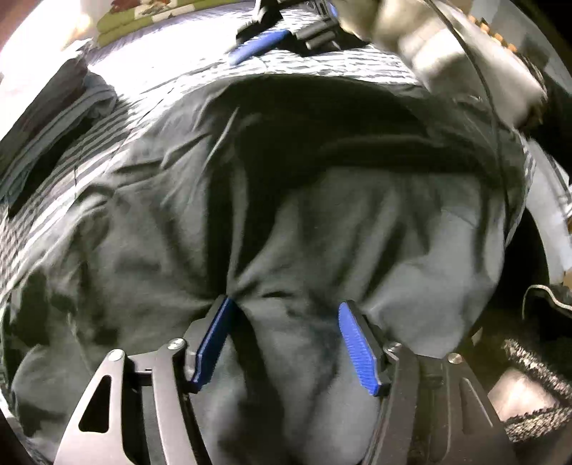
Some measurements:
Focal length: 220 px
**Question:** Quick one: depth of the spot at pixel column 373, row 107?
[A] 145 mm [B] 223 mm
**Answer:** [A]

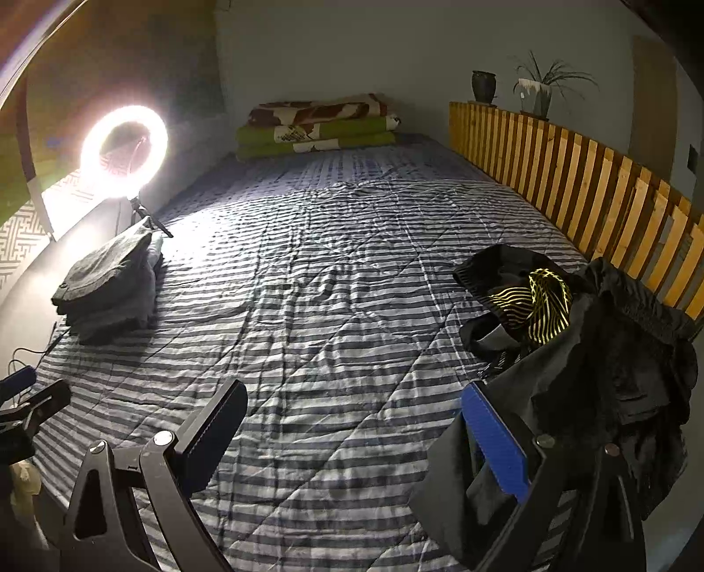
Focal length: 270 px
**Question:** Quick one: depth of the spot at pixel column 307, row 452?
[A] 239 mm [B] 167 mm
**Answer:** [A]

